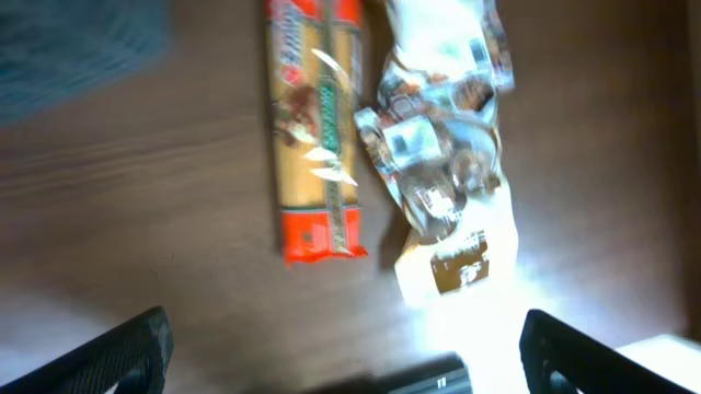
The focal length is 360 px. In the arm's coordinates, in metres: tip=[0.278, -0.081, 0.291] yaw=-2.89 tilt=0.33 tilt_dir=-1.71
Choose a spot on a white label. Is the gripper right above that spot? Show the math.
White label: pixel (410, 136)
Spot straight below the gripper: (313, 199)
Error right in the image ≈ 0.101 m
Error up in the image ≈ 0.065 m
Image right, in the arm's axes = (cos(yaw), sin(yaw)) = (cos(-2.89), sin(-2.89)) = (-0.969, -0.249)
Image up, in the arm's axes = (-sin(yaw), cos(yaw)) = (0.249, -0.969)
Move = error right × image right + error up × image up = 0.101 × (-0.969, -0.249) + 0.065 × (0.249, -0.969) = (-0.082, -0.088) m
Goal = tip + move = (0.278, -0.081) + (-0.082, -0.088) = (0.196, -0.169) m
Length of the move = √((-0.082)² + (-0.088)²) = 0.120 m
Lined up (within 0.02 m)? 0.120 ≥ 0.02, so no
